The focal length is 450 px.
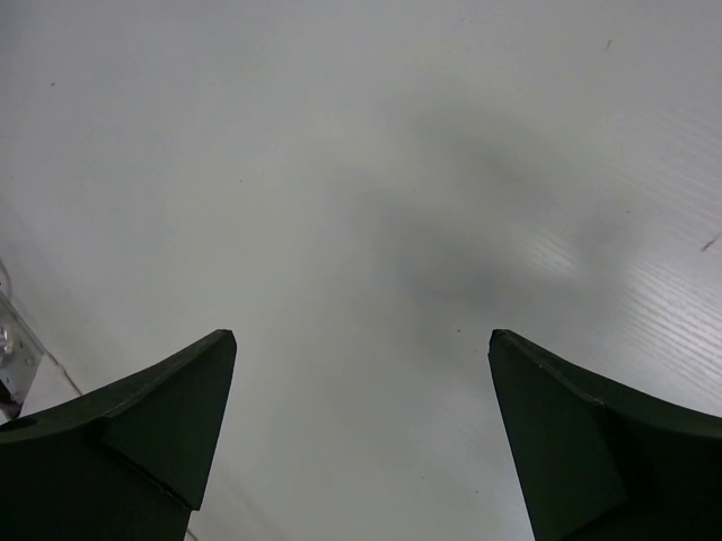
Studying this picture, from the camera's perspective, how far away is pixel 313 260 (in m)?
0.368

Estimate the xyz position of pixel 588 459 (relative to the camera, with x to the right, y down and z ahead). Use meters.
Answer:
(0.042, 0.035, 0.084)

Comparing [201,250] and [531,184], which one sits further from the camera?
[201,250]

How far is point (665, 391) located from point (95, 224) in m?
0.549

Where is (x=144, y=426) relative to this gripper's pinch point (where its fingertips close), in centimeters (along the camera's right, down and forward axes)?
(-4.2, 0.9, -6.0)

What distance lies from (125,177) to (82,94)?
12.0 centimetres

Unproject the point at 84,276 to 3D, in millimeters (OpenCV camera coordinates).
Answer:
(-327, 1, 504)

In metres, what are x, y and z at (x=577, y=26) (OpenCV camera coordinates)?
(0.131, -0.157, 0.276)

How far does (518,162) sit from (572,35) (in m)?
0.084

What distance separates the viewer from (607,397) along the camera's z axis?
0.285 ft

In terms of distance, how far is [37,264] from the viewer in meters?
0.543

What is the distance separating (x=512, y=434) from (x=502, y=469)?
0.209 metres

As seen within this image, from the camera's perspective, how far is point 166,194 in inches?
17.32

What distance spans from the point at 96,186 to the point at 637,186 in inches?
20.32

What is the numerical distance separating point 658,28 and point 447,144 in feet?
0.452

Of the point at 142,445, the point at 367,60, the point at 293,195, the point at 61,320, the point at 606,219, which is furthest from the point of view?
the point at 61,320

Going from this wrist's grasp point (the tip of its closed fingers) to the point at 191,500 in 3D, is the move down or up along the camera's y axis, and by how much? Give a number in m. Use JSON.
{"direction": "down", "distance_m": 0.035}

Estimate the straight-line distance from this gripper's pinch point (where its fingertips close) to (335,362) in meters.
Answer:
0.220

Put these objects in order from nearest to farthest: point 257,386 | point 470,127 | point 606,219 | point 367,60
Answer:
point 606,219 → point 470,127 → point 367,60 → point 257,386

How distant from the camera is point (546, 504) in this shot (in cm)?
10.4

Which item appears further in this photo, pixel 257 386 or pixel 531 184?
pixel 257 386

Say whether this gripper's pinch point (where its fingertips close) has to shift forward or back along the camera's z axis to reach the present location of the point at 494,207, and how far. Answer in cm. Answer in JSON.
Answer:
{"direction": "forward", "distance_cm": 15.4}

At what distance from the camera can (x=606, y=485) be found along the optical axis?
7.8 centimetres

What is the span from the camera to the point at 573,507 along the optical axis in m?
0.090

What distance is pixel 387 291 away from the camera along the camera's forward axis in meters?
0.340

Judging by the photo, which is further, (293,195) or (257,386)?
(257,386)

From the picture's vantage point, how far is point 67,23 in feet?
1.633
